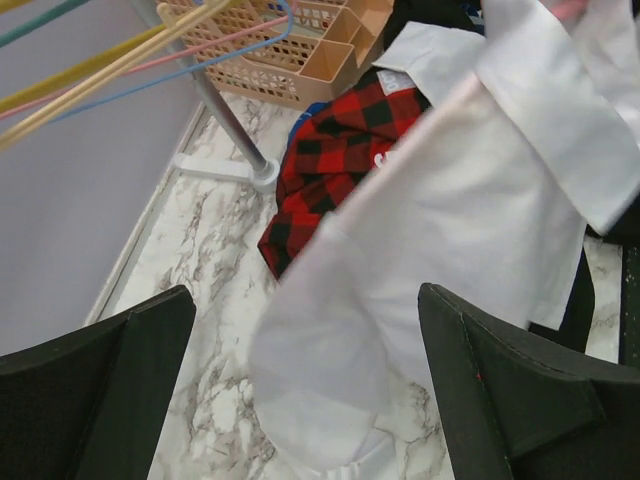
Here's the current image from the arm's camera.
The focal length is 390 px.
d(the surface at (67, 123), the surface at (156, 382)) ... 58.2 centimetres
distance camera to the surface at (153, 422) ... 11.4 centimetres
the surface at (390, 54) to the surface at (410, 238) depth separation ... 27.7 centimetres
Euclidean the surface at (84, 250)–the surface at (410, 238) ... 56.5 centimetres
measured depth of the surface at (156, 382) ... 11.5 centimetres
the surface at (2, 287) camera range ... 51.6 centimetres
